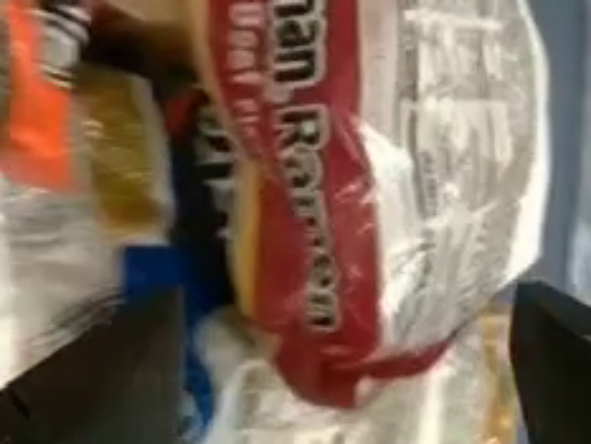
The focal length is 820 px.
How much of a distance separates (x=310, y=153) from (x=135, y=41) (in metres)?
0.047

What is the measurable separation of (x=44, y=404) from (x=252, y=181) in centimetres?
7.4

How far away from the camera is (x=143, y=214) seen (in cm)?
16.0

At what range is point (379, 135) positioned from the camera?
13.5cm

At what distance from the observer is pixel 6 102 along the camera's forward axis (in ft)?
0.380

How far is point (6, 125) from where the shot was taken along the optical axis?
0.385 ft

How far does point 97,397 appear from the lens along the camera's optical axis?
7.4 cm

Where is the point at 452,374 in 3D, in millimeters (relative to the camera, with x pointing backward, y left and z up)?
(-192, -36, -35)

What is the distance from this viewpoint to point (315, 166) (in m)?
0.134

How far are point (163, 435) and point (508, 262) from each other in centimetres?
9.8

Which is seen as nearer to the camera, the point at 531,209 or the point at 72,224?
the point at 72,224

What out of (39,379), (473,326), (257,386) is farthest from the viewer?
(473,326)

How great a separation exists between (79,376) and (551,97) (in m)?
0.208

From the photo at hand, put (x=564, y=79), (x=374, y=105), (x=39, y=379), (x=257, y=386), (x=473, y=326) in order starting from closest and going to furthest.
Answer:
(x=39, y=379) → (x=374, y=105) → (x=257, y=386) → (x=473, y=326) → (x=564, y=79)

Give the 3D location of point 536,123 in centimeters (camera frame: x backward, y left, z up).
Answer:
(-16.5, -4.8, 2.0)

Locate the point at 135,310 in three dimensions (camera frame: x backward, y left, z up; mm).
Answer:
(-96, 18, -10)

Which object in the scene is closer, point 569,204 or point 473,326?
point 473,326

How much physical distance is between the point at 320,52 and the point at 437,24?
2.2 cm

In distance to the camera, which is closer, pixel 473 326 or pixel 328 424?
pixel 328 424

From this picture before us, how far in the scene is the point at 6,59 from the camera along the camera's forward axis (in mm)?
113

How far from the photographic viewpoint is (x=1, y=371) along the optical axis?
0.467ft

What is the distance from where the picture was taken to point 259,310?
0.144 metres

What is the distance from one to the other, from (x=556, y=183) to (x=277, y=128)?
0.473 feet
